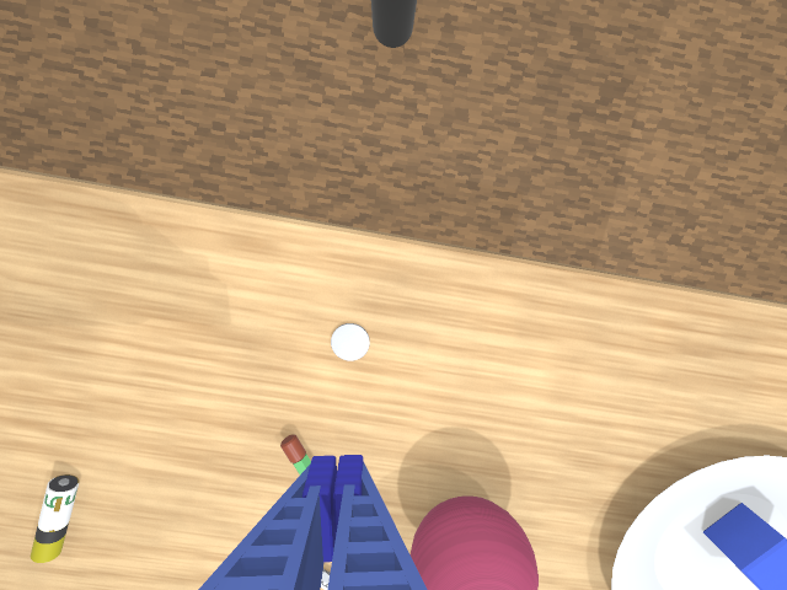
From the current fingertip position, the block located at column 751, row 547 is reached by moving twenty-two centimetres to the right, eleven centimetres down and eight centimetres forward.
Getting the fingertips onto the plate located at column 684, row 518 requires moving twenty centimetres to the right, eleven centimetres down and ten centimetres forward.
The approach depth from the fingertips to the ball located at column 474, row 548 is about six centimetres.
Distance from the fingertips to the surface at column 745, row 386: twenty-five centimetres.
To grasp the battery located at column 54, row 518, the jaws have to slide left.
